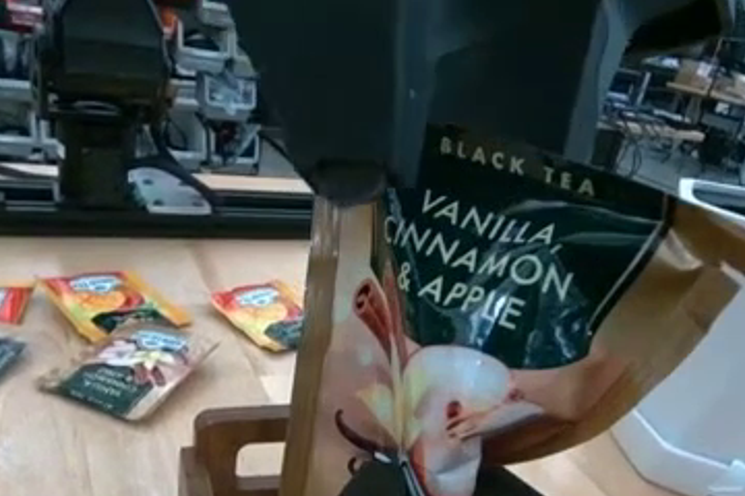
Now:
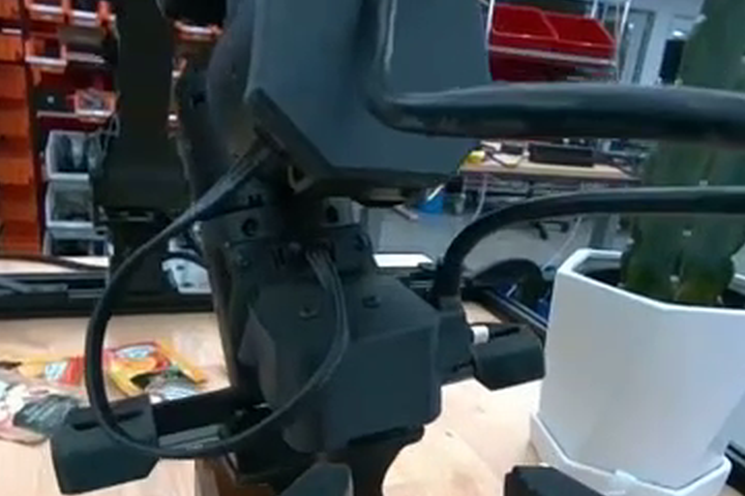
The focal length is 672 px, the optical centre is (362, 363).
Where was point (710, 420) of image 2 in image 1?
out of view
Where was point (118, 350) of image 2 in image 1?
[73, 280]
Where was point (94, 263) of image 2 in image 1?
[37, 172]
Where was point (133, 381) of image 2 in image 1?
[95, 322]
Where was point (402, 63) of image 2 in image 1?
moved
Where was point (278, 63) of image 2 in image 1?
moved
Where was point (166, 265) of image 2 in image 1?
[132, 176]
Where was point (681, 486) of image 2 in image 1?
out of view
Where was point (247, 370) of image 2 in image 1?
moved
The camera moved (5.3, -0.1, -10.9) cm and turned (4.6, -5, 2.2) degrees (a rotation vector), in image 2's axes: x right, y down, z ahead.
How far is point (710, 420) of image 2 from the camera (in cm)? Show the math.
Same point in image 1: out of view, so can't triangulate
Depth ≈ 39.0 cm
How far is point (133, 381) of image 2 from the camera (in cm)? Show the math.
Same point in image 1: (95, 322)
Lens distortion: small
Without the rotation = (95, 322) rotated by (-4.6, 5, -2.2) degrees = (161, 385)
Disparity in x = 161 - 133 = 28 px
Pixels from centre = 161 - 362 = -201 px
Depth = (focal length × move right - pixels from centre × move ahead) / disparity = (672 × 5.3 - (-201) × (-10.9)) / 28 = (3561.6 - 2190.9) / 28 = 1370.7 / 28 = 49.0 cm
